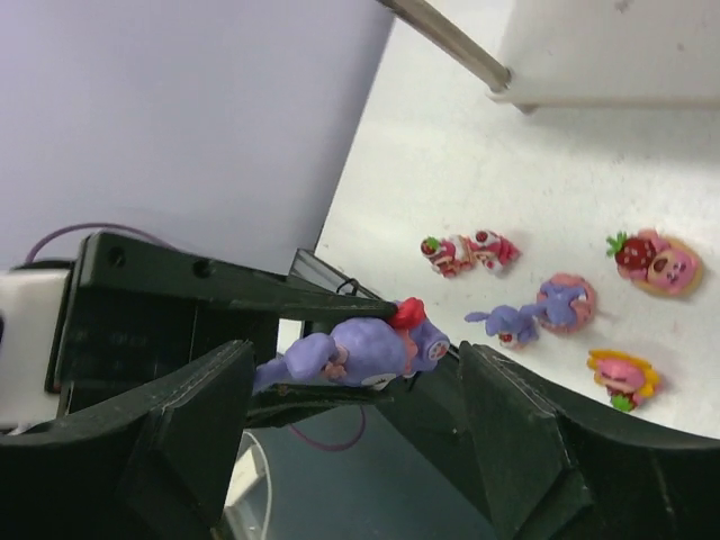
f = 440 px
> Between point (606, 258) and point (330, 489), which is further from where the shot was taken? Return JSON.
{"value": "point (330, 489)"}
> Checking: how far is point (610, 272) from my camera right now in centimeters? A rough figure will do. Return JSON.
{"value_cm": 44}
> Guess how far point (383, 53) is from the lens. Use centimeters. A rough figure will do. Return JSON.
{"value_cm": 82}
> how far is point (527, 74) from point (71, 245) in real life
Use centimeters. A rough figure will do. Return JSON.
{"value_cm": 66}
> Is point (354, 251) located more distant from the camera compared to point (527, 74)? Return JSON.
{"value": true}
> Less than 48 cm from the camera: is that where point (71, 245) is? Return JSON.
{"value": false}
